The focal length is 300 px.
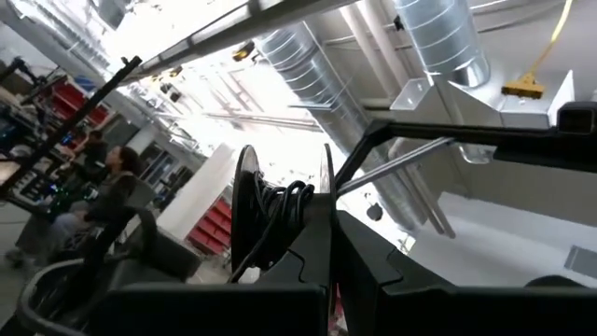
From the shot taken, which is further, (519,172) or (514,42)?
(519,172)

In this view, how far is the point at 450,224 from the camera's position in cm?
337.2

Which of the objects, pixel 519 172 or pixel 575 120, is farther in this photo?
pixel 519 172

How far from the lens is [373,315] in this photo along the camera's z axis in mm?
61

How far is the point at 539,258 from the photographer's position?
2.765 metres

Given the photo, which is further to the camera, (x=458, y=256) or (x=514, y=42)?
(x=458, y=256)

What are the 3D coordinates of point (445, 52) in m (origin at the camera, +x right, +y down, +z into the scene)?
(0.732, -0.593, 1.511)

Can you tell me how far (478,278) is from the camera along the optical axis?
2.977 m

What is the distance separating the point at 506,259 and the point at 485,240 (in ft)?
0.878

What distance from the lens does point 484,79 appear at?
5.461ft

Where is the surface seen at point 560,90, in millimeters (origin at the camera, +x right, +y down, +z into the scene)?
(1242, -384, 1426)

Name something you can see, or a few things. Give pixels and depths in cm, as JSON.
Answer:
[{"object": "reel", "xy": [280, 219], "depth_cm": 12.1}]

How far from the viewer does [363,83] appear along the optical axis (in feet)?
9.710

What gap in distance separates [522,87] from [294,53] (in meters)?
1.959

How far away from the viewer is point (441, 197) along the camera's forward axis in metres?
3.737

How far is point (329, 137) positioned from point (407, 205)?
1.345 meters

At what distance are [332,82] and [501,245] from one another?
2348 mm

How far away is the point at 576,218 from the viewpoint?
2.693 m
